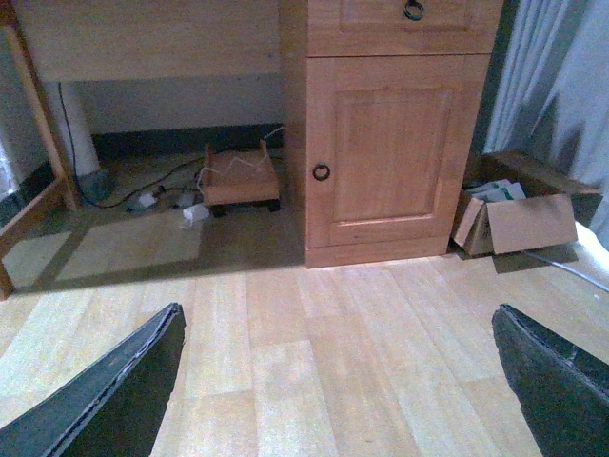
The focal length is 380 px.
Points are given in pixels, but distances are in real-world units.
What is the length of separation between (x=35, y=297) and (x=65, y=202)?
0.543 meters

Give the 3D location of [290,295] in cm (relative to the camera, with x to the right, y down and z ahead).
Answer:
(-3.5, 15.6, 94.5)

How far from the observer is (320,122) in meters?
0.828

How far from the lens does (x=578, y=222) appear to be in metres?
1.007

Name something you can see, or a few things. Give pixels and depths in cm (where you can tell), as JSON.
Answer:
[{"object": "cabinet door", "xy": [390, 153], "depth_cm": 85.8}, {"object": "cardboard box", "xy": [519, 217]}]

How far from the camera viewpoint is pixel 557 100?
1.006 metres

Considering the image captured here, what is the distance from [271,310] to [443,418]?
427 mm

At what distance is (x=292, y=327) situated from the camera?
852 millimetres

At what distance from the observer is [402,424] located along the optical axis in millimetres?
648

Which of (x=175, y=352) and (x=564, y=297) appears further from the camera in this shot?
(x=564, y=297)

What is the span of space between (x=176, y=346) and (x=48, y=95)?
151.1cm

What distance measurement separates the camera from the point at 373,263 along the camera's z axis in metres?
1.037

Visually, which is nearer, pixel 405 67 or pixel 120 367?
pixel 120 367

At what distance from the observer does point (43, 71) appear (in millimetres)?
1145

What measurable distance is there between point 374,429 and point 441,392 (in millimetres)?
154

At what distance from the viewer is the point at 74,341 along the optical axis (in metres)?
0.825

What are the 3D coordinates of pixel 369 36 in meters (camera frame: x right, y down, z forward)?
(0.131, -0.397, 0.760)
